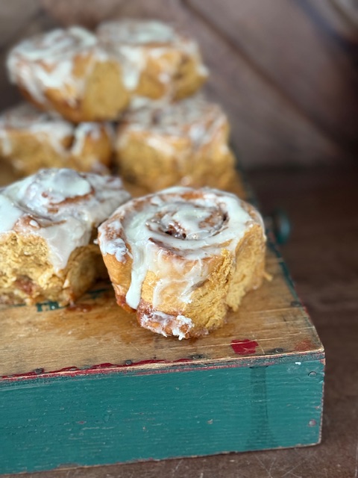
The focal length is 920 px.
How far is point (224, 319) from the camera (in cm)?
47.7
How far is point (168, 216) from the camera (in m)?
0.486
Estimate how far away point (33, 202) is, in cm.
50.3
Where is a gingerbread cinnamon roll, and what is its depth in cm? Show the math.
Location: (183, 258)
Edge pixels: (109, 269), (264, 244)
Size in pixels = sqrt((264 - 109)^2 + (269 - 244)^2) = 157 px
Actual size ≈ 8.0 cm
Depth = focal length * actual size / size in pixels = 920 * 8.0 / 157 = 46.9 cm
